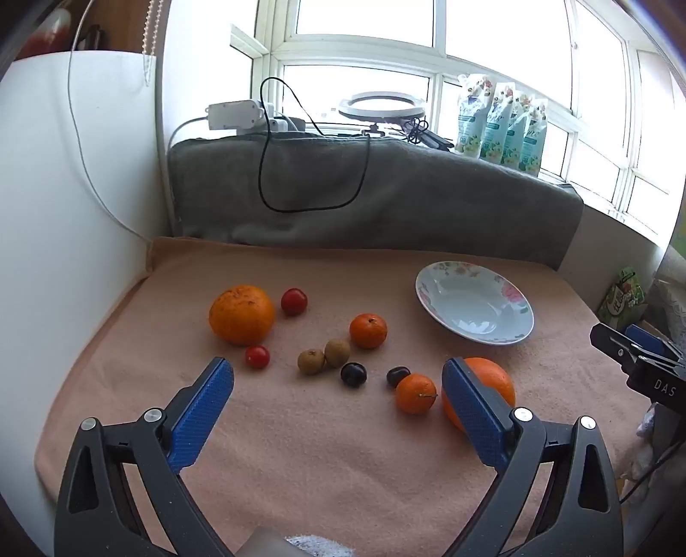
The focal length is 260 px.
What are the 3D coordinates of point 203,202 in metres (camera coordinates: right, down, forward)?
(-0.232, -0.141, 0.395)

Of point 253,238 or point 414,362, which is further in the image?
point 253,238

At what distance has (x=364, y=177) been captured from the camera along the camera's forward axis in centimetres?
37.1

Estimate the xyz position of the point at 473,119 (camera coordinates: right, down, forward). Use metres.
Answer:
(0.305, -0.373, 0.452)

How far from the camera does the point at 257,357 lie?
247 millimetres

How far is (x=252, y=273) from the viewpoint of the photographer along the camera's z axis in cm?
38.3

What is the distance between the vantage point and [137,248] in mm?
336

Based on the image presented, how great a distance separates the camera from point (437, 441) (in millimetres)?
188

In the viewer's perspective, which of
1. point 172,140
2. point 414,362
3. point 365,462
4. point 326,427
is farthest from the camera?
point 172,140

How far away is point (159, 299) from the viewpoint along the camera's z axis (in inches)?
12.48

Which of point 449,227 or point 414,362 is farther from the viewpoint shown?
point 449,227

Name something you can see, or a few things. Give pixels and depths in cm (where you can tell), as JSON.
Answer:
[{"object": "ring lamp", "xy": [381, 104]}, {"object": "big orange", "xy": [241, 314], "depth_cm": 25.2}, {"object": "white wall", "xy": [64, 214]}, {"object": "peach cloth", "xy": [326, 450], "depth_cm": 18.2}, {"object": "small mandarin", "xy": [368, 330], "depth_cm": 27.0}, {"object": "empty floral plate", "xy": [474, 309], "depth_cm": 34.0}]

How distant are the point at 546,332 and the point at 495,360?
0.432 feet

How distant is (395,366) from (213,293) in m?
0.257

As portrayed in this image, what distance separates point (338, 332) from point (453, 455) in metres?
0.184

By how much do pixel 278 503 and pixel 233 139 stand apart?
0.465m

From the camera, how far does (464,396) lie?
3.32 inches

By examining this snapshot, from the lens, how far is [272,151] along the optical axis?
1.109ft
